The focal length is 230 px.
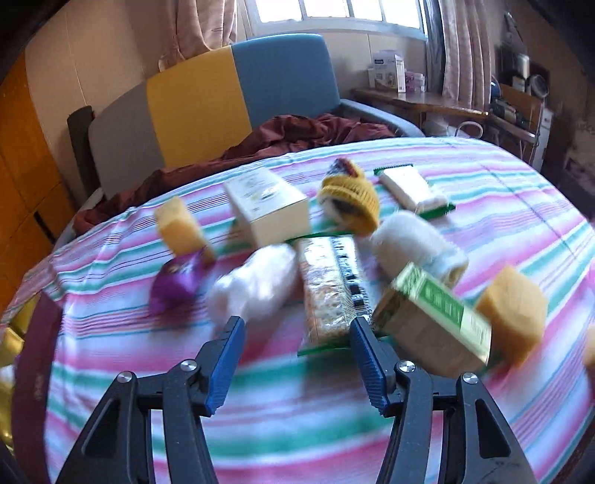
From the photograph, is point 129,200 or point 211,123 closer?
point 129,200

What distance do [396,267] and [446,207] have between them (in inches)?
4.74

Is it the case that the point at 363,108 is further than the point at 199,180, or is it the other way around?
the point at 363,108

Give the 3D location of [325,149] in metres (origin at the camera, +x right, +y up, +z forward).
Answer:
(0.052, 0.196, 0.370)

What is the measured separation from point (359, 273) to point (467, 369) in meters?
0.097

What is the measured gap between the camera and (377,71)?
0.805m

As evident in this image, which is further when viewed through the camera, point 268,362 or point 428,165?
point 428,165

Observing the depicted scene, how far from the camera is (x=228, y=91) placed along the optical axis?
0.657 metres

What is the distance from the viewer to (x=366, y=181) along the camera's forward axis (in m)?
0.212

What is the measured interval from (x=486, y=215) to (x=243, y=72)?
2.910ft

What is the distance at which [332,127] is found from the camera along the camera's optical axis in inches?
21.36

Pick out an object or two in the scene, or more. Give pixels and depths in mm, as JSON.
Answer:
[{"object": "ribbed yellow knitted hat", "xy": [351, 199], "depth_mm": 199}, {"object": "smooth cream cardboard box", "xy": [266, 209], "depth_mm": 178}]

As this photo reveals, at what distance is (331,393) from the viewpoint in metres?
0.117

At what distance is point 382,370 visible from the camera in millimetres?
72

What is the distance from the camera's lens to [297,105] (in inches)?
28.82

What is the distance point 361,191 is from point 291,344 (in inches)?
5.84

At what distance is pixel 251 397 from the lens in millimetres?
122

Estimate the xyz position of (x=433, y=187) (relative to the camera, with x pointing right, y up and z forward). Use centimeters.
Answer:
(15.8, 8.3, 21.8)
